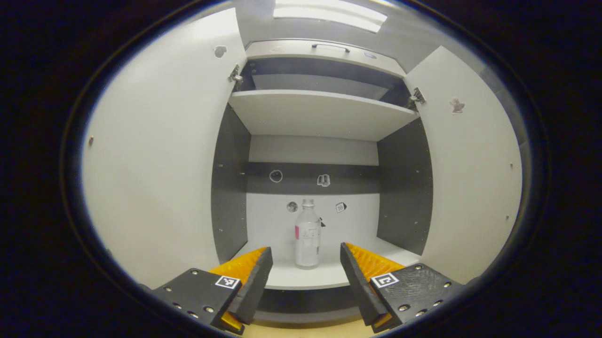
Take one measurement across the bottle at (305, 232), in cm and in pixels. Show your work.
Physical size ~ 5.9 cm
Endpoints: (294, 232), (320, 234)
Size in pixels = sqrt((320 - 294)**2 + (234 - 232)**2) = 26 px
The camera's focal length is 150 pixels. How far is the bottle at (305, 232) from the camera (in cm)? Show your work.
Depth = focal length * physical size / size in pixels = 150 * 5.9 / 26 = 34.0 cm
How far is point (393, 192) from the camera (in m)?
0.46
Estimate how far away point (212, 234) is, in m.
0.22
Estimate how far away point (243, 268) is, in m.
0.10
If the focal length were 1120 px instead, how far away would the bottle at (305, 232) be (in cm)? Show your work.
Depth = focal length * physical size / size in pixels = 1120 * 5.9 / 26 = 254.2 cm
